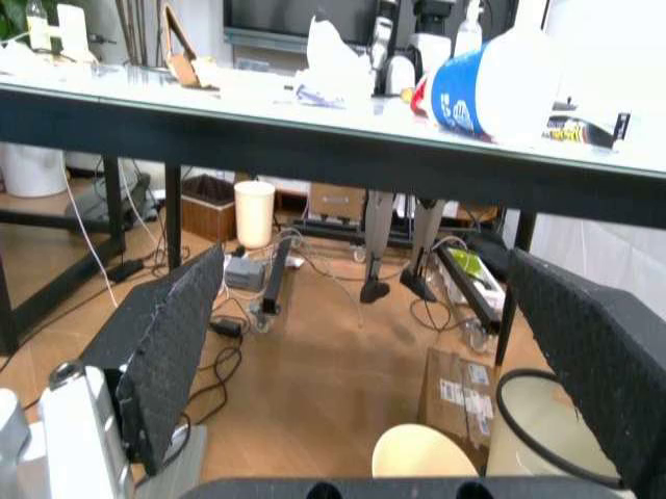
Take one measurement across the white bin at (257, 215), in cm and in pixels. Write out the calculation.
True span ≈ 21.7 cm
Opposite edges: (235, 215), (272, 215)
Span in pixels = 272 - 235 = 37 px
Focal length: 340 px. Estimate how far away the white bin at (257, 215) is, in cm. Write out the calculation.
Distance from the camera = focal length × true span / span in pixels = 340 × 21.7 / 37 = 199.4 cm
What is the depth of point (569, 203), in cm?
33.5
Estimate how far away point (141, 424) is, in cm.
7.5
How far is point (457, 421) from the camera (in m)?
0.877
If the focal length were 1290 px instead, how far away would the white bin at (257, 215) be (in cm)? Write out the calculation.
Distance from the camera = focal length × true span / span in pixels = 1290 × 21.7 / 37 = 756.6 cm
